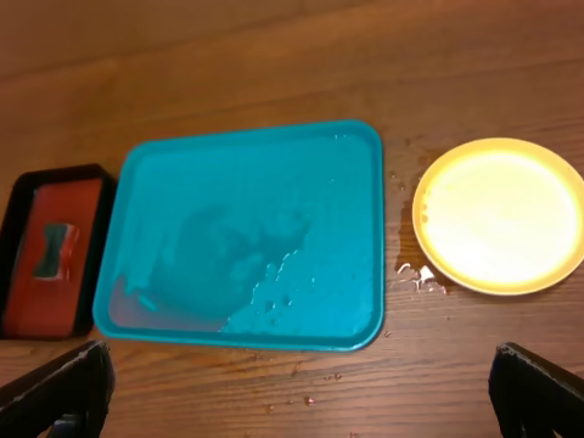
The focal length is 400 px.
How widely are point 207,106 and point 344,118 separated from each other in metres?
0.23

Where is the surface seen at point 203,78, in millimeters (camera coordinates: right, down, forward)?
(-149, -239, 672)

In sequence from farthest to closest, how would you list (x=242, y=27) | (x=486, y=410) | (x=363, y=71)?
(x=242, y=27)
(x=363, y=71)
(x=486, y=410)

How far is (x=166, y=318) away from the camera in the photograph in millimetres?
544

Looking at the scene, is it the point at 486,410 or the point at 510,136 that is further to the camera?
the point at 510,136

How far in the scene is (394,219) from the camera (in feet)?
1.62

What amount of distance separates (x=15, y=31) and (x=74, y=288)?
50.0 cm

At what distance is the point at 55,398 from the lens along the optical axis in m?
0.07

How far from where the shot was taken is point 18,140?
770mm

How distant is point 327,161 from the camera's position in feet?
1.79

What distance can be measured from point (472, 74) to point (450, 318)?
0.32 metres

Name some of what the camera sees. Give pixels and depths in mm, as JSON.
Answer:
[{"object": "tray", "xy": [232, 183], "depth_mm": 582}]

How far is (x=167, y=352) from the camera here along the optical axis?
0.53 meters

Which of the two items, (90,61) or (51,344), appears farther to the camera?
(90,61)

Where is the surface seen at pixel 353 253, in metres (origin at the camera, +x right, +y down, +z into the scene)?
(0.077, 0.043, 0.492)

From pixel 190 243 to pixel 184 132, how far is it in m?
0.20

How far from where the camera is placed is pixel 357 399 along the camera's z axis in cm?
43.9

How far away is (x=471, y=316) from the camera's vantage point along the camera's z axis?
43.0 centimetres
